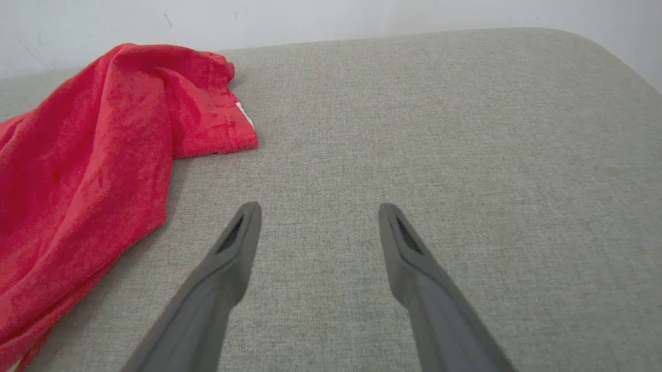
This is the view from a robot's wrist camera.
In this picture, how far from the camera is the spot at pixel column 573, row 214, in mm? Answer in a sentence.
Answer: Relative to the camera, the spot at pixel column 573, row 214 sits at a depth of 191mm.
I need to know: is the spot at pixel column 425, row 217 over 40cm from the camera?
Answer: no
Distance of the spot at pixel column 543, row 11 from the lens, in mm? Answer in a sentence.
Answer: The spot at pixel column 543, row 11 lies at roughly 461mm from the camera.
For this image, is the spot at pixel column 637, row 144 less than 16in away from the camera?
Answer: yes
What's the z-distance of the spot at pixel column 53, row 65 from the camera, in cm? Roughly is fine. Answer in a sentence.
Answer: Along the camera's viewing axis, the spot at pixel column 53, row 65 is 51cm out.
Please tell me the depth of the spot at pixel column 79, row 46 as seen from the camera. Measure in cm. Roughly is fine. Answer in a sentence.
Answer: Relative to the camera, the spot at pixel column 79, row 46 sits at a depth of 48cm.
